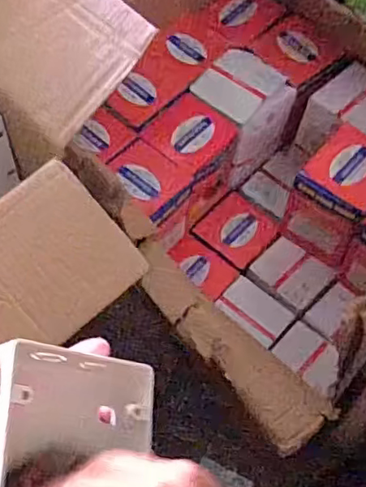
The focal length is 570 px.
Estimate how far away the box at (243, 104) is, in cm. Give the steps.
Opposite edges: (239, 49), (231, 187)
True size ≈ 25.1 cm
Apparent size = √((239 - 231)² + (187 - 49)²) = 138 px
Distance from the camera = focal length · true size / apparent size = 570 · 25.1 / 138 = 103.7 cm
